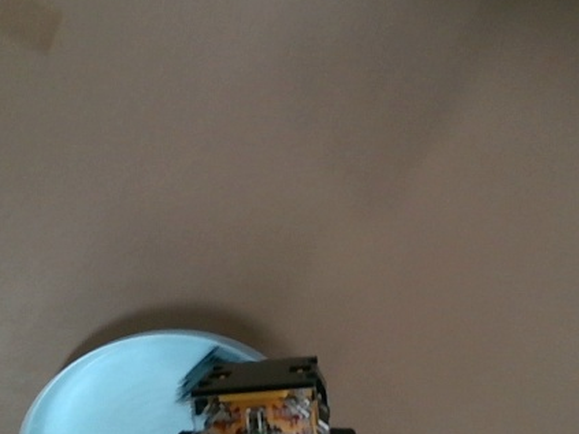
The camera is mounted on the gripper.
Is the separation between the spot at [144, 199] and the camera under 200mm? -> No
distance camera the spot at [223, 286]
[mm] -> 342mm
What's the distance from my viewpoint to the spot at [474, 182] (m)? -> 0.349m
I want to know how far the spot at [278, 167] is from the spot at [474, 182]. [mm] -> 130mm
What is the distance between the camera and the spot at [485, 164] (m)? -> 0.347m
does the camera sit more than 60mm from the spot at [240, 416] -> Yes
